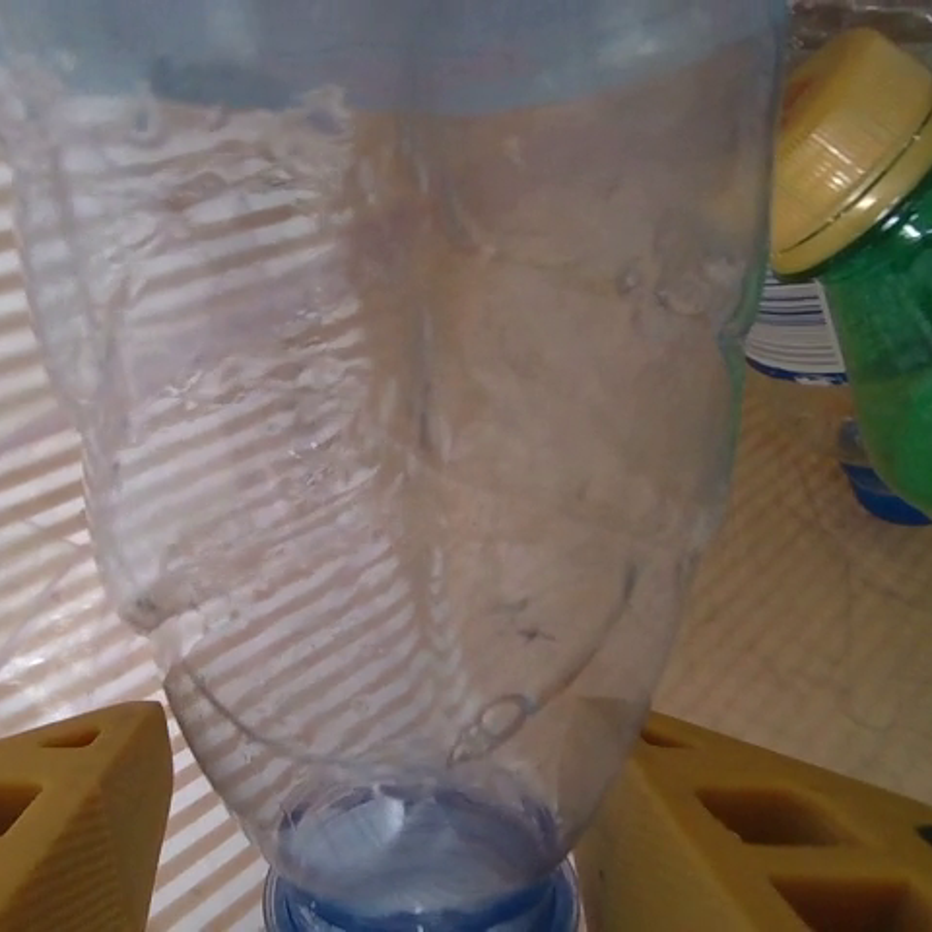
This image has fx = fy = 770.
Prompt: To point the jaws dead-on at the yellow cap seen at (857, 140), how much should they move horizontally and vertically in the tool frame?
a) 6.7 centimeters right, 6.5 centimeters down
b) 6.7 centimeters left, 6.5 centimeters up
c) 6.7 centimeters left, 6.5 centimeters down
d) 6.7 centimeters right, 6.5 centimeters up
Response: d) 6.7 centimeters right, 6.5 centimeters up

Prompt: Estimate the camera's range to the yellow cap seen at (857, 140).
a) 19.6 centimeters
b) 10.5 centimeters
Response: b) 10.5 centimeters

